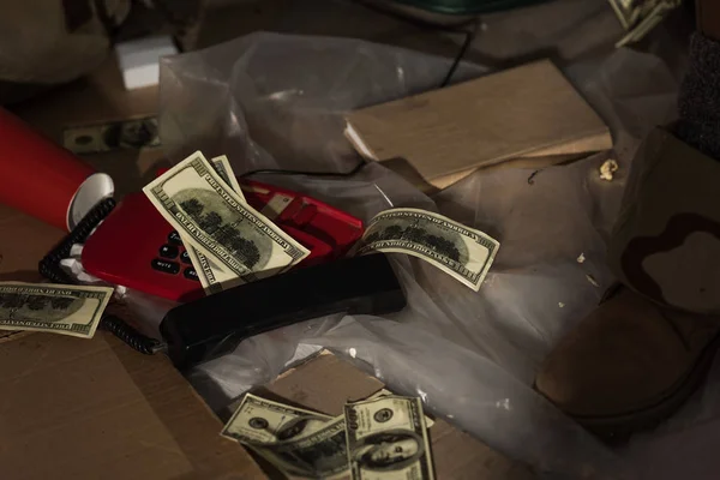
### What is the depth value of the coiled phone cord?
Maybe 1.198m.

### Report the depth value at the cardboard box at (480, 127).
1.352m.

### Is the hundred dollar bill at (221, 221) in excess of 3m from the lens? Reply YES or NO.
NO.

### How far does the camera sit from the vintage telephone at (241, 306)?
Somewhere near 1.116m.

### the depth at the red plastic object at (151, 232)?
Looks like 1.202m.

